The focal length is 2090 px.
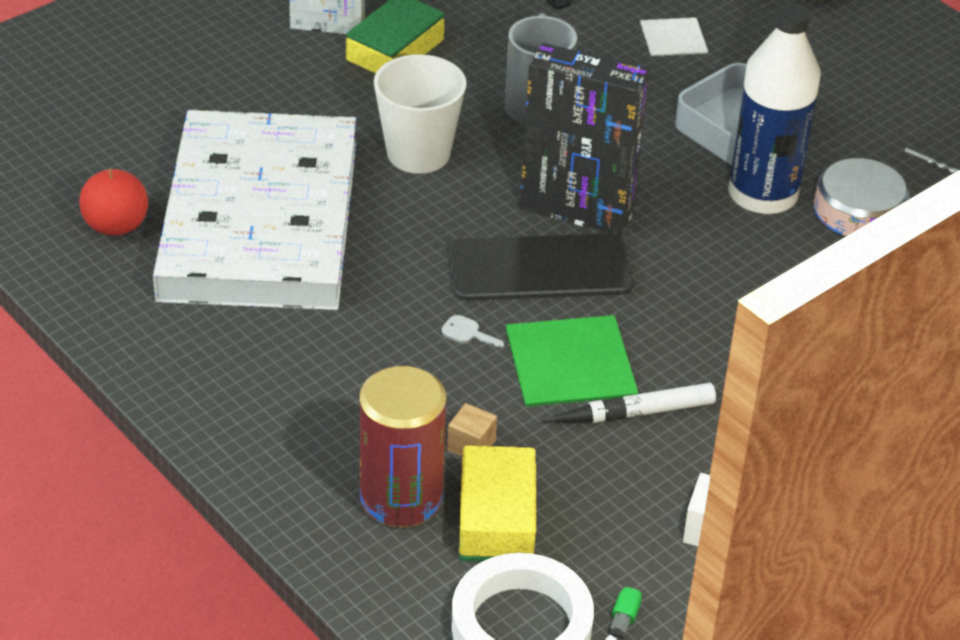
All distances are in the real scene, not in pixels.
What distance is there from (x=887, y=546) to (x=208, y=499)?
64.0 cm

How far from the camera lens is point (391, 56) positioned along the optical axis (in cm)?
206.6

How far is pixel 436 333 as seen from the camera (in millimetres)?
1825

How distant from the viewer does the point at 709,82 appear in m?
2.060

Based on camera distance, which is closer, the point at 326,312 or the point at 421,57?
the point at 326,312

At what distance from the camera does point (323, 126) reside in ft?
6.497

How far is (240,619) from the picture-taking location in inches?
93.52

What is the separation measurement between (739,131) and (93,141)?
24.14 inches

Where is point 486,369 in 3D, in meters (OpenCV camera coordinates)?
(0.006, 0.042, 1.795)

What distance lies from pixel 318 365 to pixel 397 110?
0.900ft

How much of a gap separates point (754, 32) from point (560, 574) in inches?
30.93

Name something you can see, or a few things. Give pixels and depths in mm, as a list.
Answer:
- phone [539,267]: 1881 mm
- tile [673,36]: 2157 mm

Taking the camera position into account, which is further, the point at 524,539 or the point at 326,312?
the point at 326,312

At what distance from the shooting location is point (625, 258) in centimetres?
189.4

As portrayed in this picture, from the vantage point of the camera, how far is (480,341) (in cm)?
181.9

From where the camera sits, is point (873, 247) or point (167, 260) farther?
point (167, 260)

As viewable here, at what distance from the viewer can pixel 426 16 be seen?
6.928 ft

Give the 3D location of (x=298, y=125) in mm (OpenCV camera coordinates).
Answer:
(-172, -184, 1980)
